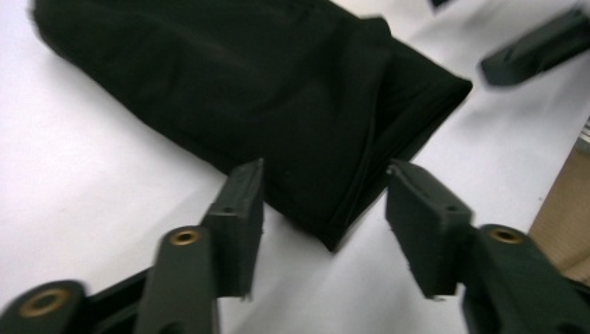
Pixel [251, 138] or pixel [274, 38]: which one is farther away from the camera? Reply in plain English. As for pixel [251, 138] and pixel [274, 38], the farther away is pixel [274, 38].
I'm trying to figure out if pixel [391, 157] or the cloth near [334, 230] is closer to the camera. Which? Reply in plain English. Looking at pixel [391, 157] and the cloth near [334, 230], what sits nearer the lens is the cloth near [334, 230].
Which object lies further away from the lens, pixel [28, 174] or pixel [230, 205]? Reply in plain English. For pixel [28, 174] versus pixel [230, 205], the deeper object is pixel [28, 174].
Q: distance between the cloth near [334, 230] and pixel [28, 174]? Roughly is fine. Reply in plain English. The real-world distance between the cloth near [334, 230] and pixel [28, 174] is approximately 5 inches.
